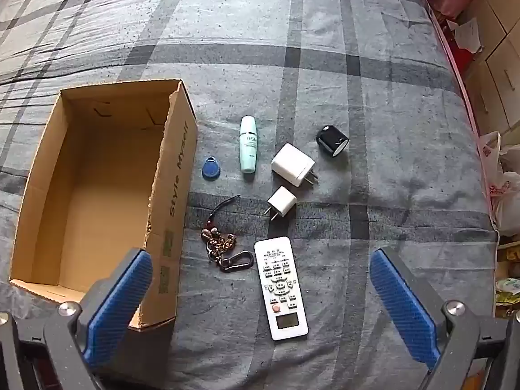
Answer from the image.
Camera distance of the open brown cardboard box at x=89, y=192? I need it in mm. It's roughly 383 millimetres from the lens.
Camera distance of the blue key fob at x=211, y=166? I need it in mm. It's roughly 400 millimetres from the lens.
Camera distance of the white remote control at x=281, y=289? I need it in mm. It's roughly 326 millimetres from the lens.
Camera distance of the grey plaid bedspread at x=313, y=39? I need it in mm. It's roughly 497 millimetres from the lens.
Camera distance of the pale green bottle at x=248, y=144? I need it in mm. It's roughly 396 millimetres from the lens.
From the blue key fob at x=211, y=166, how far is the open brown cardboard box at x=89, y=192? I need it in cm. That's roughly 21.0 centimetres.
